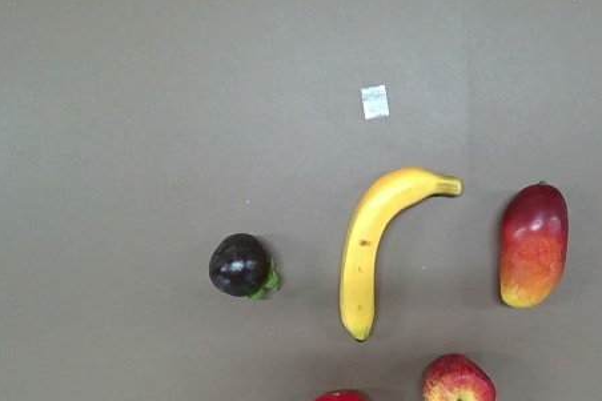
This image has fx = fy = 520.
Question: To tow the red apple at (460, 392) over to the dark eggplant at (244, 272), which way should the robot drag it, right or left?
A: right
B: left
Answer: B

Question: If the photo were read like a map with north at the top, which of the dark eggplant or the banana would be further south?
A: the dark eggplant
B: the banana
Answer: A

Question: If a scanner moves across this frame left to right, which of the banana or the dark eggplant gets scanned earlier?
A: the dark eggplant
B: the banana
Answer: A

